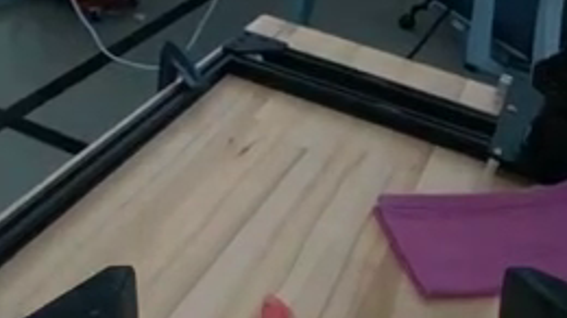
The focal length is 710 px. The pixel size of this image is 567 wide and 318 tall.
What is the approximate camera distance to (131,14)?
2913 millimetres

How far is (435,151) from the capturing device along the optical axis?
75.0 centimetres

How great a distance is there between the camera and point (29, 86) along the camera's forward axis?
2.330 metres

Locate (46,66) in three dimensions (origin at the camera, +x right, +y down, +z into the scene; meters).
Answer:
(-0.832, -0.324, 2.459)

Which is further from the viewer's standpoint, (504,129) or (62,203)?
(504,129)

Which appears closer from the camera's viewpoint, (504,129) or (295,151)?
(295,151)

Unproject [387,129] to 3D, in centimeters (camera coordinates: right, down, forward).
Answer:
(11.1, -3.1, 77.3)

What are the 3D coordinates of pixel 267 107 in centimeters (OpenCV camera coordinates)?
(-1.9, -5.5, 76.8)

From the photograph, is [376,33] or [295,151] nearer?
[295,151]

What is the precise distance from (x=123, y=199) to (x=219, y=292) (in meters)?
0.132

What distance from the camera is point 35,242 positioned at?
538 mm

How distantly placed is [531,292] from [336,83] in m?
0.729

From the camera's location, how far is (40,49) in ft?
8.390

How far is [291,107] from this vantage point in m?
0.777

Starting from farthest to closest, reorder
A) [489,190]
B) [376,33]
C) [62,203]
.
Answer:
[376,33]
[489,190]
[62,203]

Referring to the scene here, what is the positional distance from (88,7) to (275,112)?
2298mm

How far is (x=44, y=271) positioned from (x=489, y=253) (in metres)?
0.367

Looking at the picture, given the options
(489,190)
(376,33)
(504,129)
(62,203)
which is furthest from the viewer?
(376,33)

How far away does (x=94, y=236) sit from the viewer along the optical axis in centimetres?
55.7

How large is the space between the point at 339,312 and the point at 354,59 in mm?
428

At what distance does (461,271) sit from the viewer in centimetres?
58.7

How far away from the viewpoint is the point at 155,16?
294.9 centimetres

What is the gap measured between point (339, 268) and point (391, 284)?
43mm
